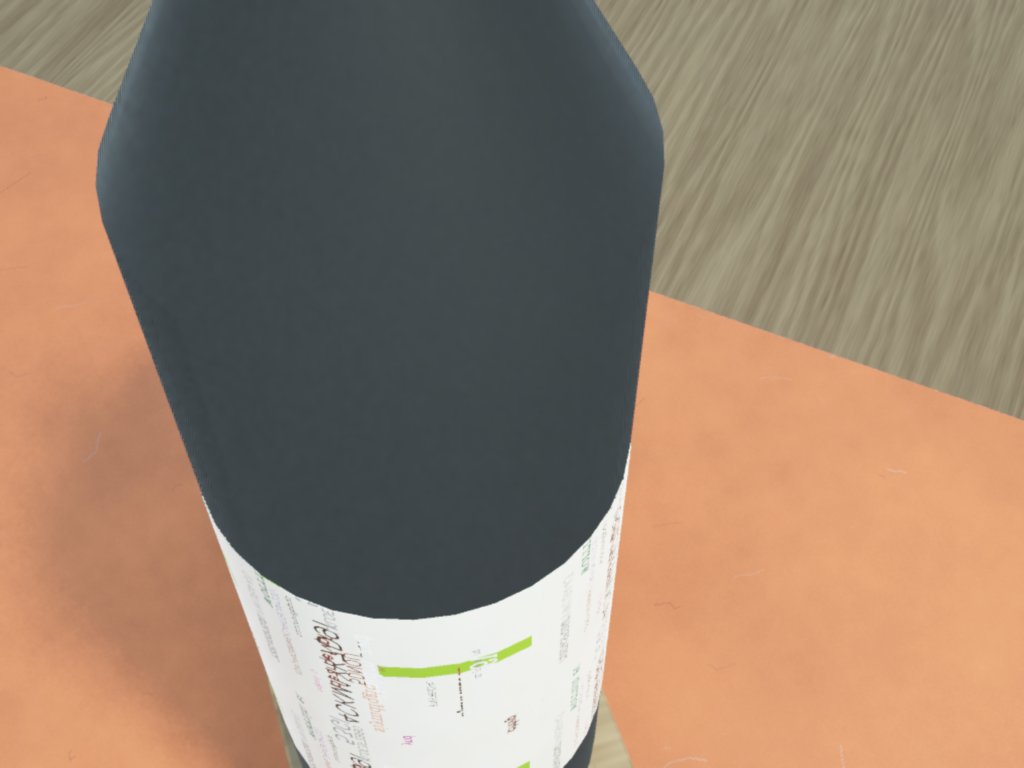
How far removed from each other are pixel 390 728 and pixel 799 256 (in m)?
1.597

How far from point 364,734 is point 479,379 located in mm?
134

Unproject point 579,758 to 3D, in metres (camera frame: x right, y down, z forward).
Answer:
(0.018, 0.101, 0.360)

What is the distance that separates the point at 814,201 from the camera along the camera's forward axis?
73.64 inches

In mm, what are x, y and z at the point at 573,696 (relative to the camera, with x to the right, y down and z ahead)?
(14, 73, 313)

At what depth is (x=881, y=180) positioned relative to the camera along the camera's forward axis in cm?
189.4

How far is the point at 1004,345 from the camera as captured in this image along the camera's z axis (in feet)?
5.639

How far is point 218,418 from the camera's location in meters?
0.206

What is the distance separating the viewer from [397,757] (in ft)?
0.990

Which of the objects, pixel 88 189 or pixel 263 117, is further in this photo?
pixel 88 189

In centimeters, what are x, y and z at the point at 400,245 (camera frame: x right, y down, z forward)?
(-1.5, -1.8, 17.5)

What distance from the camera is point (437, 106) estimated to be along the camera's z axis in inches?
6.64

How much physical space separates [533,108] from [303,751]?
8.53 inches

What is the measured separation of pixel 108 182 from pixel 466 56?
62mm

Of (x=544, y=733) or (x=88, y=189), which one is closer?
(x=544, y=733)

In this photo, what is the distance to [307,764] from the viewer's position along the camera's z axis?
0.350m

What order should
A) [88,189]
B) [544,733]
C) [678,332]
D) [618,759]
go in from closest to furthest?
1. [544,733]
2. [618,759]
3. [678,332]
4. [88,189]

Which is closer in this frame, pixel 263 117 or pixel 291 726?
pixel 263 117

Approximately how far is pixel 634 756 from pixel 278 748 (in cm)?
12.2

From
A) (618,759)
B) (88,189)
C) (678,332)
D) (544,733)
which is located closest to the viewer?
(544,733)

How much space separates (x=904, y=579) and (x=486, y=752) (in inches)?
9.56

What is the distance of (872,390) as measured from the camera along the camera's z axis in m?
0.545

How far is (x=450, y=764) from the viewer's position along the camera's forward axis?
30.5 cm
